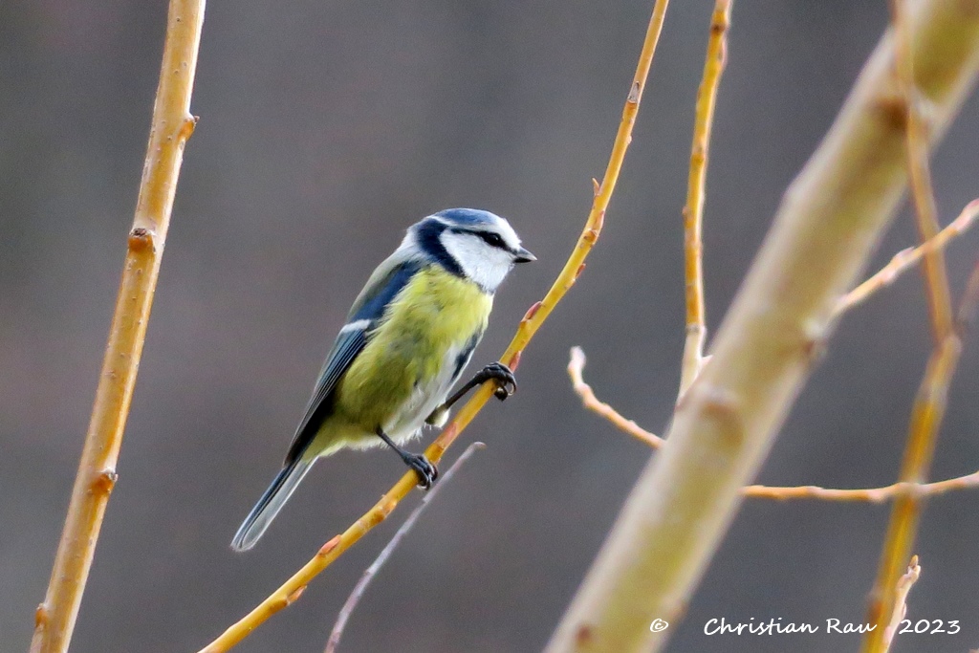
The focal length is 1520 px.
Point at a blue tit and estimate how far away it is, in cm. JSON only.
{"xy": [402, 350], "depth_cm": 39.1}
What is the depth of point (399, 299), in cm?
39.9
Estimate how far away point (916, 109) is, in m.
0.19
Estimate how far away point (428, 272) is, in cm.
40.3
